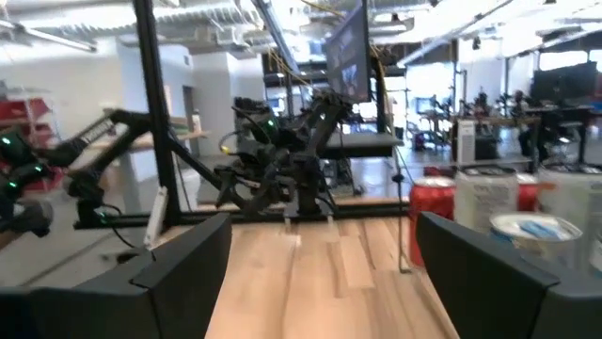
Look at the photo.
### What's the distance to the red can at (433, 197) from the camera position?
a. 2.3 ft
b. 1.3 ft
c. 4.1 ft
b

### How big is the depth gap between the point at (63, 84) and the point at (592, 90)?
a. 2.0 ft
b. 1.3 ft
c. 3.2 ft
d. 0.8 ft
c

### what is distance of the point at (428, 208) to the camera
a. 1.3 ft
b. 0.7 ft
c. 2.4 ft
a

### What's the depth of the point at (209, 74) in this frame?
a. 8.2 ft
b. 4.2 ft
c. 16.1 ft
c

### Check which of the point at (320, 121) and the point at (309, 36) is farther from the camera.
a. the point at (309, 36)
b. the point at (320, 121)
a

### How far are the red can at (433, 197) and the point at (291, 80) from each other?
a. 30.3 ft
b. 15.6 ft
b

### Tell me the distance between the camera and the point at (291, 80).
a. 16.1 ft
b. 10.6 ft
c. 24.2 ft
a

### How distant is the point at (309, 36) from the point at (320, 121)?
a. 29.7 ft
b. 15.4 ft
b

